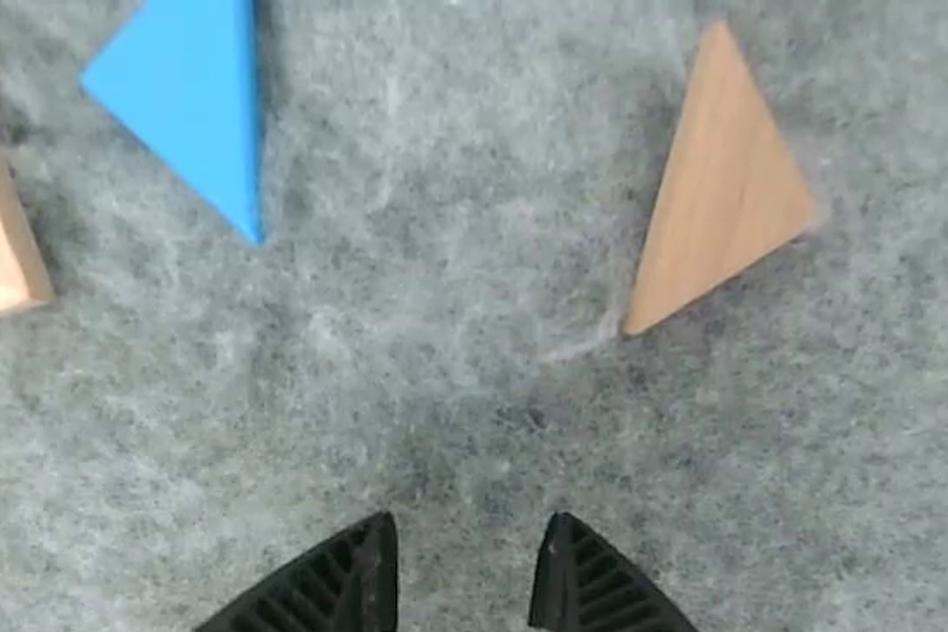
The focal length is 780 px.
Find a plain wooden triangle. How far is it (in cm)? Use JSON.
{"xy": [724, 173], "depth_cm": 12.2}
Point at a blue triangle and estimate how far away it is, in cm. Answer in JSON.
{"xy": [190, 95], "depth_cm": 11.7}
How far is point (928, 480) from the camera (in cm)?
14.3
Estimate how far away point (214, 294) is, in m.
0.128
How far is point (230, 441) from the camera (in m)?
0.131
